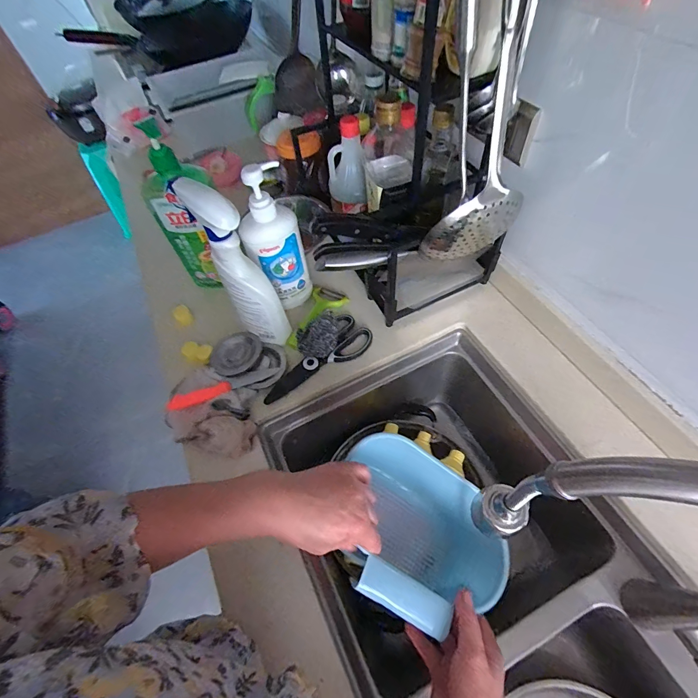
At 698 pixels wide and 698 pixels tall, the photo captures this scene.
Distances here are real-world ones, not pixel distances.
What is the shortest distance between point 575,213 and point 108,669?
0.70 m

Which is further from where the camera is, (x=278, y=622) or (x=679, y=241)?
(x=679, y=241)

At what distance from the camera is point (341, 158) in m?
0.59

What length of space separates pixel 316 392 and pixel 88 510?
331mm

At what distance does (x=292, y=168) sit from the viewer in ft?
2.48

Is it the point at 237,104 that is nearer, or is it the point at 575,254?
the point at 575,254

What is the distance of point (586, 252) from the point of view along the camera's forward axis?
1.782 feet

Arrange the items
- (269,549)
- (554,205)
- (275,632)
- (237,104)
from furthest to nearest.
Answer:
(237,104), (554,205), (269,549), (275,632)

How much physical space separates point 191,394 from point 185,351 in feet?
0.28

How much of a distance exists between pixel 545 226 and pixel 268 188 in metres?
0.59

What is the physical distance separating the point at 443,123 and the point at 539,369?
0.39 m

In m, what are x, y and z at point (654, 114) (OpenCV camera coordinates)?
(0.374, -0.287, 0.447)

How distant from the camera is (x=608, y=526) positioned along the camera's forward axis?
1.565 feet

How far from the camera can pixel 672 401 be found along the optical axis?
0.46 m

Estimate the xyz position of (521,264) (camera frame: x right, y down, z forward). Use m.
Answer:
(0.285, -0.139, 0.602)

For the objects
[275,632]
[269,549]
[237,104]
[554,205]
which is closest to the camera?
[275,632]

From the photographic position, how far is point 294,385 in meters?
0.58

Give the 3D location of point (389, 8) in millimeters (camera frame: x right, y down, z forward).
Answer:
(48, -403, 431)

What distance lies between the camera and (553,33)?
43.0 centimetres

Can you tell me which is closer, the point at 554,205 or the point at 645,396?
the point at 645,396

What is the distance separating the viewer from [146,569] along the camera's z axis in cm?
31.2

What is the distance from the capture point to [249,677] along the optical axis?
31.8 centimetres

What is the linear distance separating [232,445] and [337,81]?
684 mm
